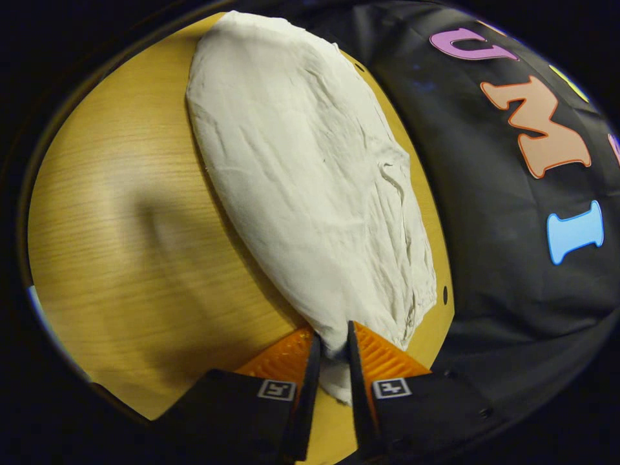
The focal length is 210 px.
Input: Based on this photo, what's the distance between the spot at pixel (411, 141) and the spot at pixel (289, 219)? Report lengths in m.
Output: 0.719 m
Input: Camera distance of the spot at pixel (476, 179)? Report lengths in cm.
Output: Roughly 48.4 cm from the viewpoint.
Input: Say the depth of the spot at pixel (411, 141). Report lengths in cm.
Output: Approximately 62.0 cm.
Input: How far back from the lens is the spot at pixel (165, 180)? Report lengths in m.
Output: About 0.091 m.
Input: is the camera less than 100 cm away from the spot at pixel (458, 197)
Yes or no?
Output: Yes.
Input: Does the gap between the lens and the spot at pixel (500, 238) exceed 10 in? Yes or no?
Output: Yes.
